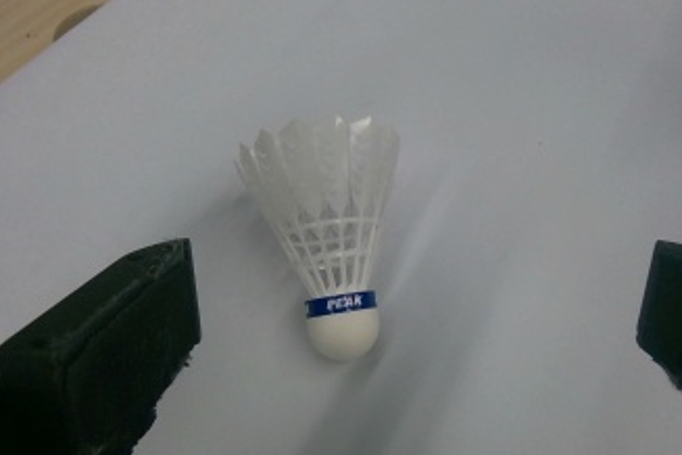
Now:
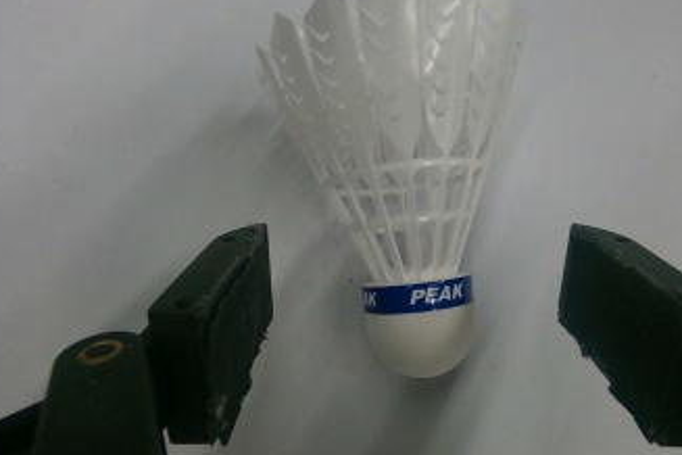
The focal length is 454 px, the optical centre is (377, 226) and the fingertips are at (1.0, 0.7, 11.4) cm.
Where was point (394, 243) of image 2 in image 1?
[317, 272]
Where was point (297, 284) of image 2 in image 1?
[268, 305]
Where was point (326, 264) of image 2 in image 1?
[289, 291]
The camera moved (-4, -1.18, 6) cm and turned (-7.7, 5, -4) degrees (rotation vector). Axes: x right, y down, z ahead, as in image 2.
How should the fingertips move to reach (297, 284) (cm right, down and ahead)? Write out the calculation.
In image 1: (268, 305)
Lens distortion: small
With the camera's turn undone = (268, 305) rotated by (7.7, -5, 4) degrees = (224, 235)
Parallax in x = 224 - 297 = -73 px
Pixels from centre = 224 - 377 = -153 px
Depth = (focal length * move right - pixels from centre * move ahead) / parallax = (454 * (-4) - (-153) * 6) / (-73) = (-1816 - (-918)) / (-73) = -898 / (-73) = 12.3 cm
Right of the camera = (x - centre x) * depth / focal length = (297 - 377) * 12.3 / 454 = -2.2 cm
Down from the camera = (y - centre y) * depth / focal length = (284 - 226) * 12.3 / 454 = 1.6 cm
Offset = (right, down, depth) - fingertips = (-2.2, 1.6, 12.3) - (1.0, 0.7, 11.4) = (-3.2, 0.9, 0.9) cm
Would the fingertips close on that exact spot? maybe
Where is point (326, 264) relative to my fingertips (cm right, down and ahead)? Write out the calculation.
In image 1: (289, 291)
Lens distortion: small
With the camera's turn undone = (289, 291) rotated by (7.7, -5, 4) degrees = (246, 223)
Parallax in x = 246 - 326 = -80 px
Pixels from centre = 246 - 377 = -131 px
Depth = (focal length * move right - pixels from centre * move ahead) / parallax = (454 * (-4) - (-131) * 6) / (-80) = (-1816 - (-786)) / (-80) = -1030 / (-80) = 12.9 cm
Right of the camera = (x - centre x) * depth / focal length = (326 - 377) * 12.9 / 454 = -1.4 cm
Down from the camera = (y - centre y) * depth / focal length = (264 - 226) * 12.9 / 454 = 1.1 cm
Offset = (right, down, depth) - fingertips = (-1.4, 1.1, 12.9) - (1.0, 0.7, 11.4) = (-2.4, 0.4, 1.5) cm
Would the fingertips close on that exact spot? maybe
